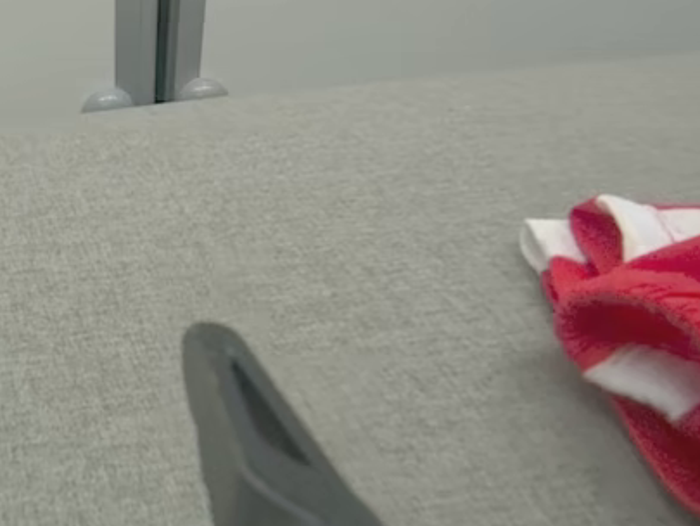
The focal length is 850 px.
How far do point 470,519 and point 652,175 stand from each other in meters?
0.160

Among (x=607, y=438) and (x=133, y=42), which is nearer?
(x=607, y=438)

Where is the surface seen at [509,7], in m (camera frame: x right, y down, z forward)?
(0.108, -0.185, 0.689)

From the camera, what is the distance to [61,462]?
0.165 metres

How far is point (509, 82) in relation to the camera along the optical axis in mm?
373

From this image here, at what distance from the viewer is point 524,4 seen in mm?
693

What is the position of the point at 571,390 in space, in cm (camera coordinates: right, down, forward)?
(4.5, 2.8, 20.8)

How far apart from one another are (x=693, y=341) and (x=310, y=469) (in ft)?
0.381

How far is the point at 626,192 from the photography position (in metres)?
0.286

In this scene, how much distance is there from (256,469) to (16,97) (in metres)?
0.553

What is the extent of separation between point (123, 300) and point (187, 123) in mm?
124

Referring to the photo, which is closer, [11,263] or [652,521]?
[652,521]

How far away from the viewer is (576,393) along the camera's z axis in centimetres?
20.7

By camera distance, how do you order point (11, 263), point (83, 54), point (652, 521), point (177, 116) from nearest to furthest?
point (652, 521) < point (11, 263) < point (177, 116) < point (83, 54)

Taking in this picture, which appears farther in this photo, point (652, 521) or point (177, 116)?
point (177, 116)

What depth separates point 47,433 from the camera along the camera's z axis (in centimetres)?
17.0

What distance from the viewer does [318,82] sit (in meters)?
0.671

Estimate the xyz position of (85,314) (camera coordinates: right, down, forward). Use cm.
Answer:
(-6.4, 1.3, 20.4)

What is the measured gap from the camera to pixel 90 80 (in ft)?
1.930

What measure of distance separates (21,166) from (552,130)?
0.180 meters

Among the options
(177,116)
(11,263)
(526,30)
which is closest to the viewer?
(11,263)

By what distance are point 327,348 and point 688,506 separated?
7.4cm

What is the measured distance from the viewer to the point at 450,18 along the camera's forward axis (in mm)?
676
